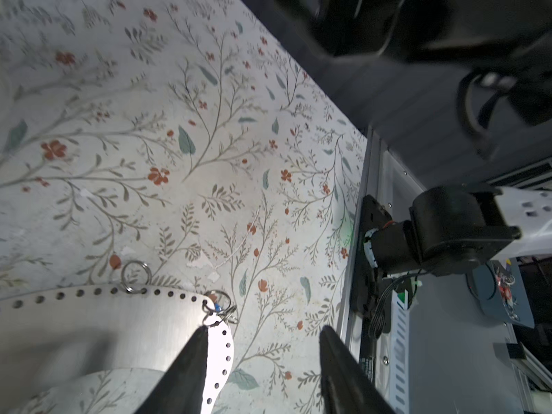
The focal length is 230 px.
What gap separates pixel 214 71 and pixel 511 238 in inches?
14.98

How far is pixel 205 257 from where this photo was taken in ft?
0.691

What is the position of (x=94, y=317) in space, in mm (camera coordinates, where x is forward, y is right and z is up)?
(150, -123, -70)

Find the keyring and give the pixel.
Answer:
[125, 285]

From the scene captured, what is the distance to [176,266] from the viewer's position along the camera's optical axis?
0.193m

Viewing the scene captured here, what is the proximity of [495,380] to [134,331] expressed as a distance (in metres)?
0.634

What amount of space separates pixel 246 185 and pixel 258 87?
17.0 cm

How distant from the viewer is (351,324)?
0.292 meters

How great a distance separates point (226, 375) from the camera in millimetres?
186

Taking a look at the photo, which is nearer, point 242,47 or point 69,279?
point 69,279

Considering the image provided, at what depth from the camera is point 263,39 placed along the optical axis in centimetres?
41.4

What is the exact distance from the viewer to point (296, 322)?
0.804 ft

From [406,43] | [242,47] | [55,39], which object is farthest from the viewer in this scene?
[242,47]

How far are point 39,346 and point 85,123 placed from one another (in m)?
0.157

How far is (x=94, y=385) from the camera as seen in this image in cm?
13.9

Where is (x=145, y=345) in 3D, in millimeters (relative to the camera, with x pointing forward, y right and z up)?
(161, -94, -93)

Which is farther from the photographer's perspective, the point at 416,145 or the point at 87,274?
the point at 416,145

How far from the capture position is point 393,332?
329 mm
